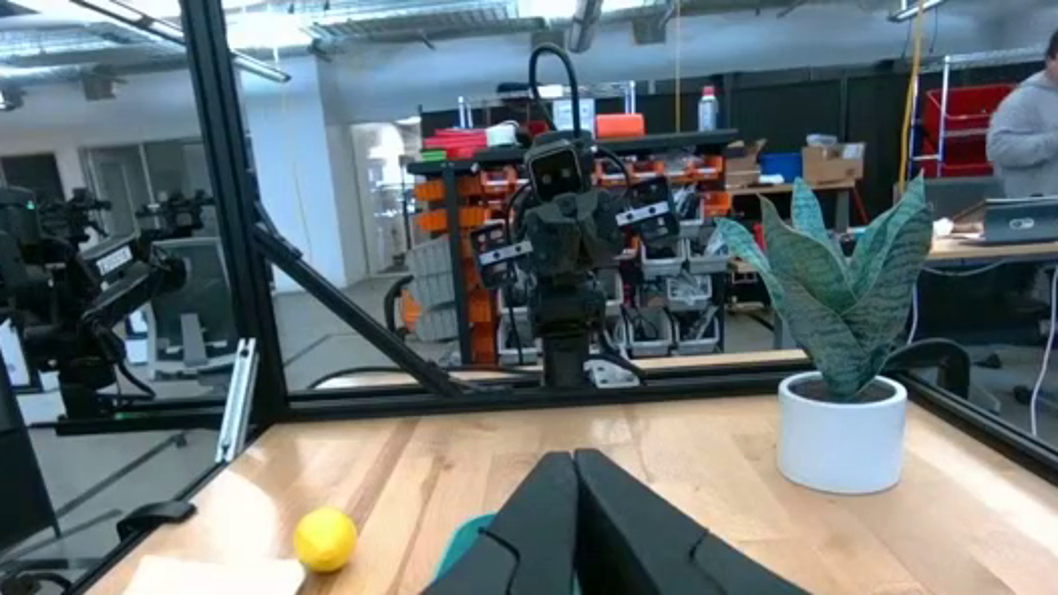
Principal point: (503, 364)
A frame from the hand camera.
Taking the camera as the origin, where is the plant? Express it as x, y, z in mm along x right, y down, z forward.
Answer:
(244, -48, 473)
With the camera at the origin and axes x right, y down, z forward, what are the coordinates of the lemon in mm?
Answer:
(-125, 115, 454)
